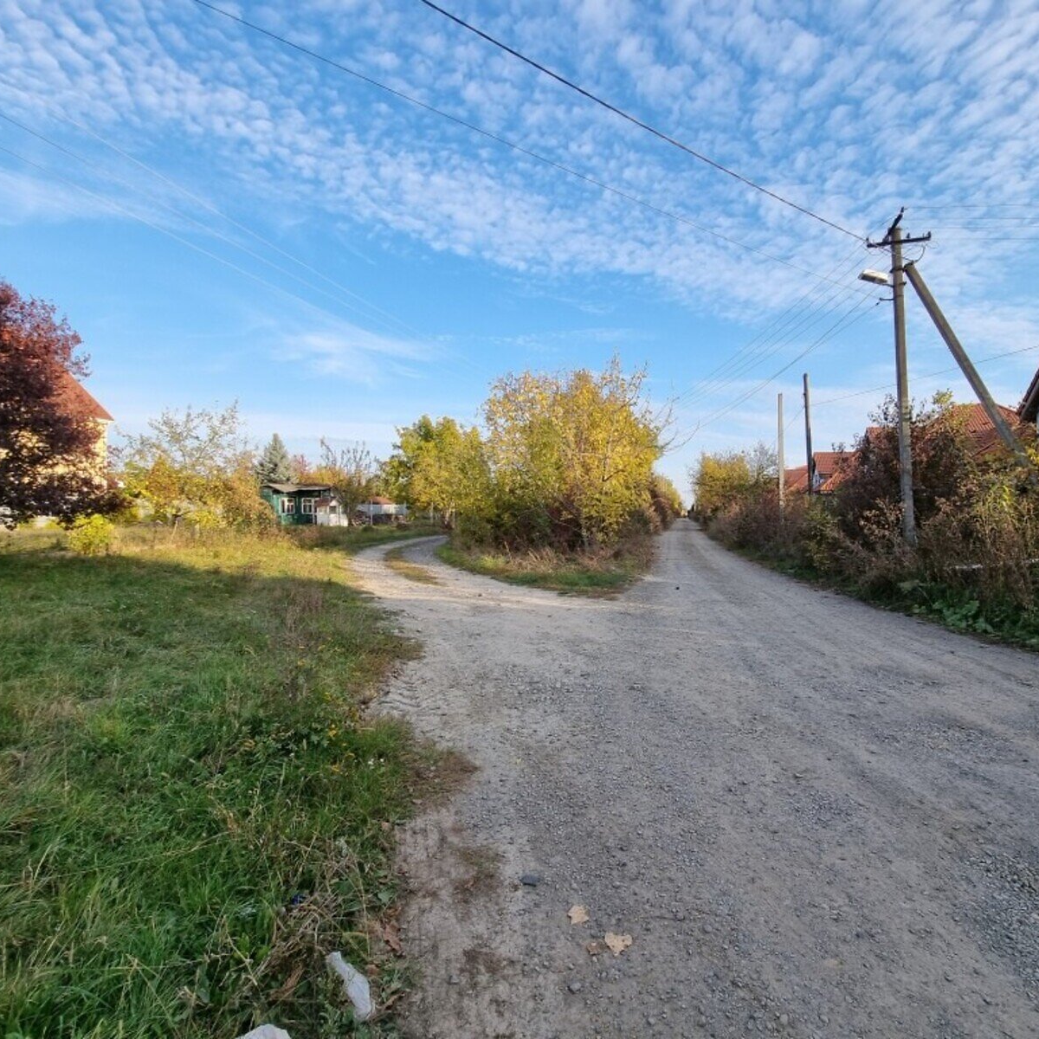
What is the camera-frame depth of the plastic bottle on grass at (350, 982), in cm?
209.0
